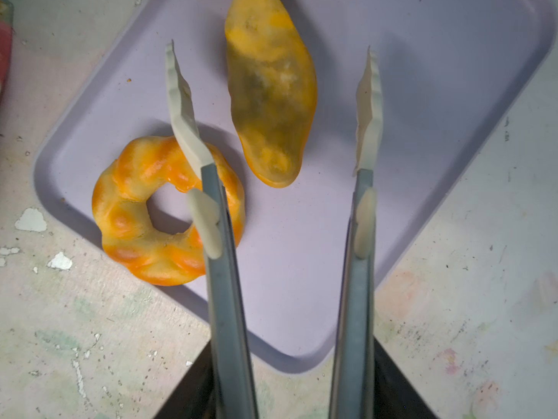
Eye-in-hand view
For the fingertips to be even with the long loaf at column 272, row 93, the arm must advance 11.9 centimeters.
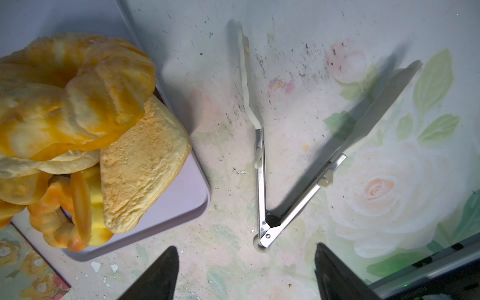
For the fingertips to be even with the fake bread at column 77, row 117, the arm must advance 5.3 centimeters.
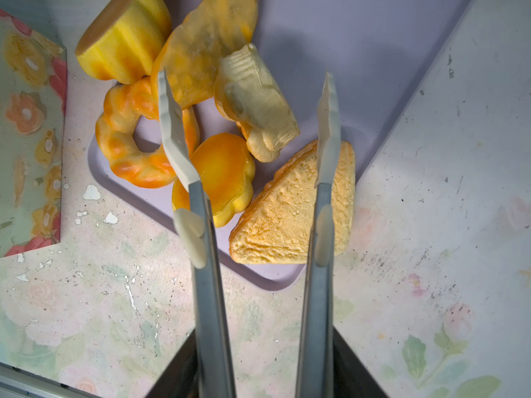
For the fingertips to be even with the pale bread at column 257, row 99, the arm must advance 11.5 centimeters.
